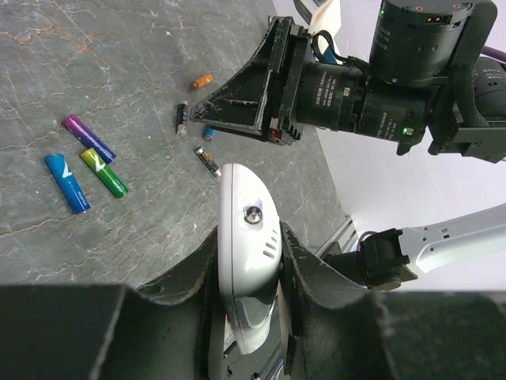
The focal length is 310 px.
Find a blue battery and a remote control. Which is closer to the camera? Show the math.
Blue battery: at (209, 133), depth ≈ 36.9 cm
Remote control: at (247, 270), depth ≈ 8.4 cm
Compare the depths: 8.4 < 36.9
Answer: remote control
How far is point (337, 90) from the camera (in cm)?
26.3
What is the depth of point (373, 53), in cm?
23.2
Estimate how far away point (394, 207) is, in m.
0.79
